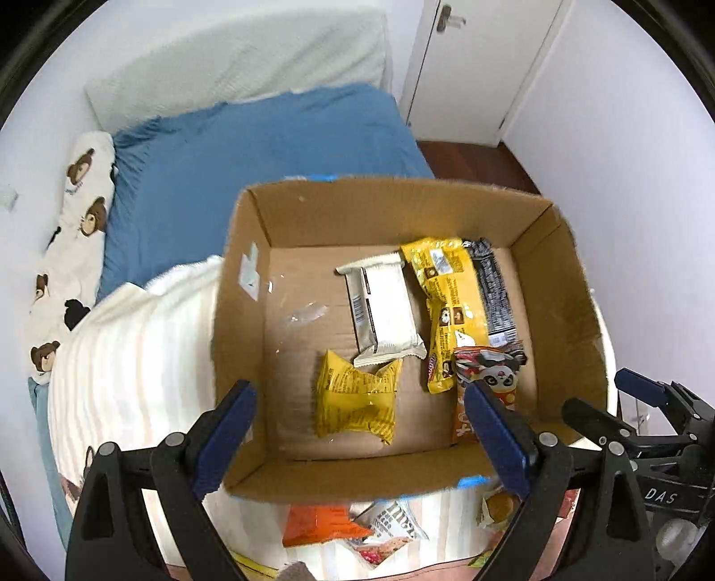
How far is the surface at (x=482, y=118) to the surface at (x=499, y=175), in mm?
About 441 millimeters
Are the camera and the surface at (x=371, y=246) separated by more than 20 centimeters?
Yes
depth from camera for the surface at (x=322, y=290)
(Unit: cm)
About 29.0 centimeters
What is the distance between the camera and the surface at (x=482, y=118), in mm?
About 1459 millimeters
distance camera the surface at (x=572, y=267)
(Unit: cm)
About 22.7 centimeters
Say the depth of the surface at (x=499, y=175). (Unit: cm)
About 158.3 centimeters
